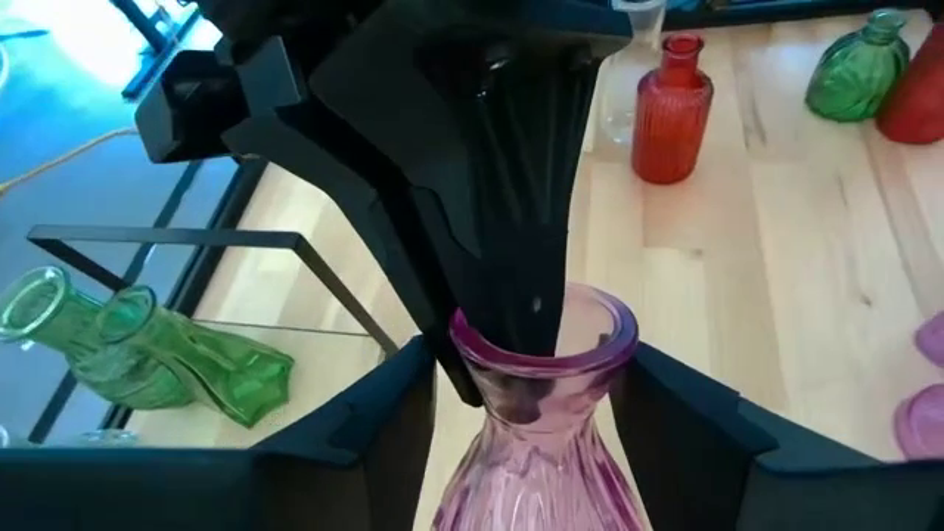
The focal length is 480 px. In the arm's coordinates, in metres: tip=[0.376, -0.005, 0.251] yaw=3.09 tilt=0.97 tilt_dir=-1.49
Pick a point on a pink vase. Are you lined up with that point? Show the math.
Pink vase: pixel (539, 480)
Going straight down, the gripper lands at: (520, 353)
Offset right in the image ~ 0.002 m
Offset up in the image ~ -0.025 m
Image right, in the arm's axes = (cos(yaw), sin(yaw)) = (cos(3.09), sin(3.09)) = (-0.999, 0.052)
Image up, in the arm's axes = (-sin(yaw), cos(yaw)) = (-0.052, -0.999)
Move = offset right * image right + offset up * image up = 0.002 * (-0.999, 0.052) + (-0.025) * (-0.052, -0.999) = (-0.001, 0.025) m
Target = tip + move = (0.376, -0.005) + (-0.001, 0.025) = (0.375, 0.020) m
Length of the move = sqrt((-0.001)**2 + 0.025**2) = 0.025 m
Lined up (within 0.02 m)? 0.025 >= 0.02, so no
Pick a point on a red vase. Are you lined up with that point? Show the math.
Red vase: pixel (676, 89)
Going straight down, the gripper lands at: (520, 353)
Offset right in the image ~ 0.117 m
Offset up in the image ~ 0.278 m
Image right, in the arm's axes = (cos(yaw), sin(yaw)) = (cos(3.09), sin(3.09)) = (-0.999, 0.052)
Image up, in the arm's axes = (-sin(yaw), cos(yaw)) = (-0.052, -0.999)
Move = offset right * image right + offset up * image up = 0.117 * (-0.999, 0.052) + 0.278 * (-0.052, -0.999) = (-0.131, -0.272) m
Target = tip + move = (0.376, -0.005) + (-0.131, -0.272) = (0.245, -0.277) m
Length of the move = sqrt((-0.131)**2 + (-0.272)**2) = 0.302 m
Lined up (within 0.02 m)? 0.302 >= 0.02, so no
